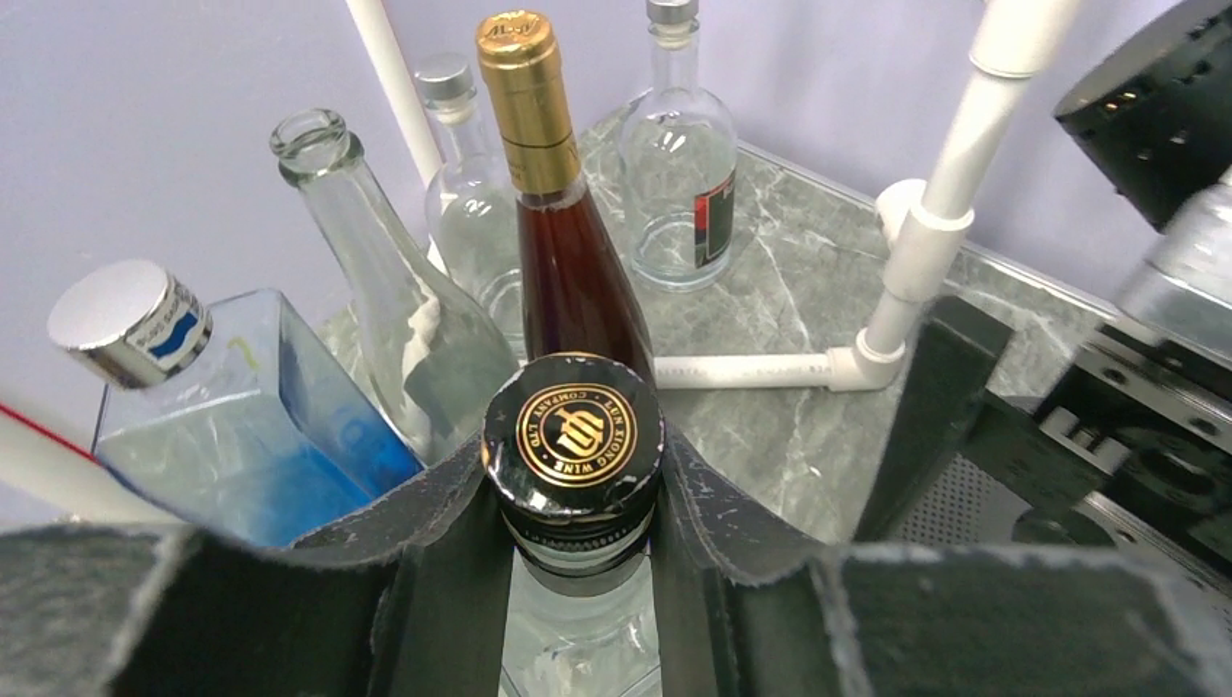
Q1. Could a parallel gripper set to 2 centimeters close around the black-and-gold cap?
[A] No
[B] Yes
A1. [A]

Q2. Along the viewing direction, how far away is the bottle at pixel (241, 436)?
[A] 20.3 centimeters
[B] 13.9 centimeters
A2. [A]

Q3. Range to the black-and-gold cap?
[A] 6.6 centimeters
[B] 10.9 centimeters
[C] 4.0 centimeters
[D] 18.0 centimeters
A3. [B]

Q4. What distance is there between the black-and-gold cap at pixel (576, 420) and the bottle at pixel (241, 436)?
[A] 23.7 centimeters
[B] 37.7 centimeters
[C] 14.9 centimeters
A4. [C]

